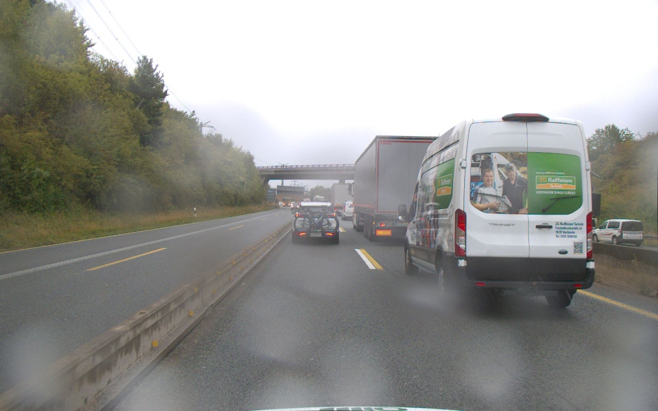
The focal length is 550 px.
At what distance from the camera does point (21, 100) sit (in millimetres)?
29639

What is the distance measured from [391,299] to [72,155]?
78.4 feet

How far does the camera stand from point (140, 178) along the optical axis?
123 feet

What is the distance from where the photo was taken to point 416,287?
406 inches

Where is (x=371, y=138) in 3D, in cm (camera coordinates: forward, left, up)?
(2054, -139, 225)

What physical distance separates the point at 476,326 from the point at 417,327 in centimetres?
87

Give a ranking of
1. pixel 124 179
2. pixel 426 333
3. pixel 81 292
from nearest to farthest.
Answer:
1. pixel 426 333
2. pixel 81 292
3. pixel 124 179

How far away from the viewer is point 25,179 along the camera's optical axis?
78.5 ft

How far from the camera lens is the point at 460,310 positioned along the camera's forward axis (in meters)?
7.51

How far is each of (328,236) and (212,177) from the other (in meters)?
53.8

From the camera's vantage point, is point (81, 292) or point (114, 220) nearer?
point (81, 292)

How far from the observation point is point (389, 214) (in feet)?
68.0

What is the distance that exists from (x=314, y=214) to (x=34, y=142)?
1374 centimetres

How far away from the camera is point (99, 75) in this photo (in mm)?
42726

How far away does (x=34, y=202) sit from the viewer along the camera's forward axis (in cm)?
2428

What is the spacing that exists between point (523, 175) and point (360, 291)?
361 centimetres

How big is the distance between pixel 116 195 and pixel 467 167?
30.1m

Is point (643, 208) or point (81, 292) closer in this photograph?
point (81, 292)

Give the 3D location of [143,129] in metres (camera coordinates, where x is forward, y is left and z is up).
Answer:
(44.46, 15.34, 5.55)

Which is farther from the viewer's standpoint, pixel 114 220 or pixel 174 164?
pixel 174 164

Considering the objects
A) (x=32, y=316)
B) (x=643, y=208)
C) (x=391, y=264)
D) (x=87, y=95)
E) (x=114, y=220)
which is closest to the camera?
(x=32, y=316)

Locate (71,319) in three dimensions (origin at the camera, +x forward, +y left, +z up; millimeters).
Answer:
(7169, 3412, -1443)

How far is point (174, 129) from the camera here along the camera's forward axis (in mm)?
64332
